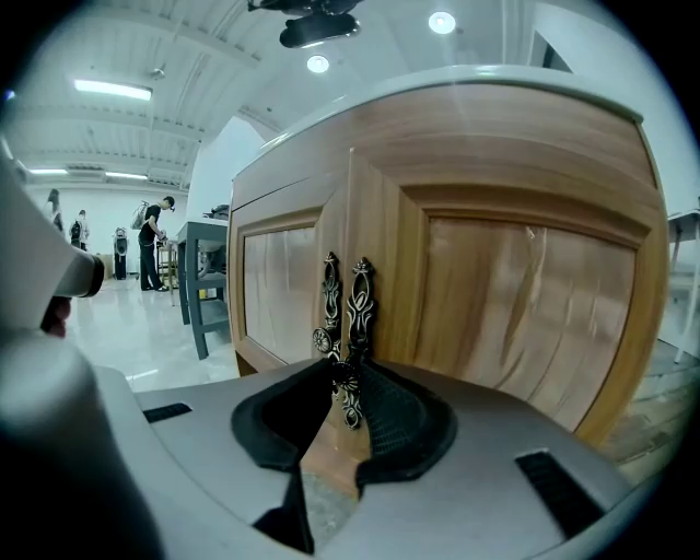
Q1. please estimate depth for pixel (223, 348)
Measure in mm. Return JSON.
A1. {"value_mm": 846}

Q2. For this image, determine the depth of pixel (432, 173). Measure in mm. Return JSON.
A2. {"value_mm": 98}

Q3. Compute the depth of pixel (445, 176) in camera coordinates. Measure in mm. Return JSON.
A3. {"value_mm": 95}

